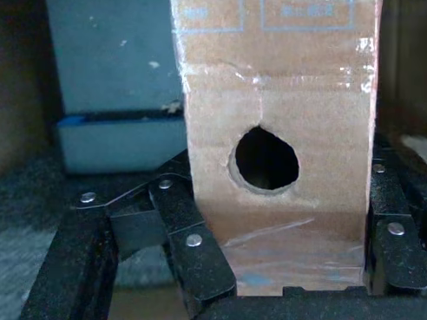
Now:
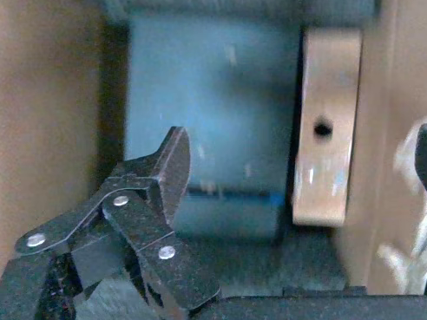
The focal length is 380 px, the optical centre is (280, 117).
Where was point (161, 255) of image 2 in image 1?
on the gripper
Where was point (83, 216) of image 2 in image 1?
on the gripper
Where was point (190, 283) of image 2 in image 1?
on the gripper
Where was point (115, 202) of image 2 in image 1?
on the gripper
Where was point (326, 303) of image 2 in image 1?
on the gripper
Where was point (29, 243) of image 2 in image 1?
on the gripper
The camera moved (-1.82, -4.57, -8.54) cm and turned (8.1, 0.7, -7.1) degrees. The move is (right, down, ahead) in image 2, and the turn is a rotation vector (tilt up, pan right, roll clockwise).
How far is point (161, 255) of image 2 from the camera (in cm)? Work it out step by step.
Same point in image 1: it moves with the camera, so can't triangulate
Depth ≈ 8.3 cm
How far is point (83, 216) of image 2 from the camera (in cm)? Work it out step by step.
Same point in image 1: it moves with the camera, so can't triangulate
Depth ≈ 9.9 cm
